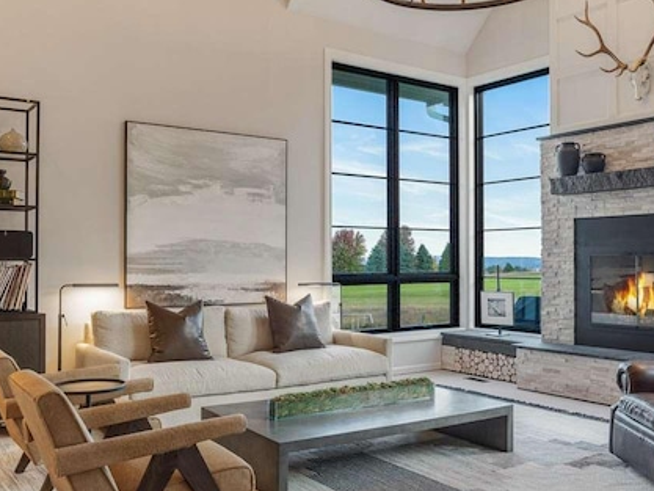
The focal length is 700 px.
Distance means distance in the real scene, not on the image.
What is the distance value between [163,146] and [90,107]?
0.65 m

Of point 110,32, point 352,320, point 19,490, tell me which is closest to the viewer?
point 19,490

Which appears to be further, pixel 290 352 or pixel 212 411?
pixel 290 352

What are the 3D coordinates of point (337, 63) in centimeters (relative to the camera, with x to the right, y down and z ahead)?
(12, -186, 715)

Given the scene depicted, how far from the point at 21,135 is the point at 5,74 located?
521mm

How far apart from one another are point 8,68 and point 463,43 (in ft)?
15.7

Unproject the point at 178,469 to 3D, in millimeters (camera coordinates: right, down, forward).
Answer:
(-582, 878, 2742)

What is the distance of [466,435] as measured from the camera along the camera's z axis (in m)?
4.61

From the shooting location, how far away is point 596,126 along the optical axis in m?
6.41

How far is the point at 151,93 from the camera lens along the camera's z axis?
5978 mm

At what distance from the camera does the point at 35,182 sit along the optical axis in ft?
17.7

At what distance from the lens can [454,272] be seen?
26.4 feet

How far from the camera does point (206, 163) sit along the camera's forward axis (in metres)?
6.20

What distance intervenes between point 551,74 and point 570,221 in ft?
4.85

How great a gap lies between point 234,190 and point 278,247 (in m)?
0.68

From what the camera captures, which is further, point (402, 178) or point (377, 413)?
point (402, 178)

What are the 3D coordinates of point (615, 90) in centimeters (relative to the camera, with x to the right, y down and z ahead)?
(262, -141, 628)

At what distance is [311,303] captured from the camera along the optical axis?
624 cm

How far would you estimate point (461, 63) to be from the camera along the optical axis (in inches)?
315

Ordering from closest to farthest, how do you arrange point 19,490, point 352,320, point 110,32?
1. point 19,490
2. point 110,32
3. point 352,320

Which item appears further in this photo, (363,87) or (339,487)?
(363,87)

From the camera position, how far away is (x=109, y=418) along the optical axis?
3256 mm

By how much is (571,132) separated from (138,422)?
4.99 meters
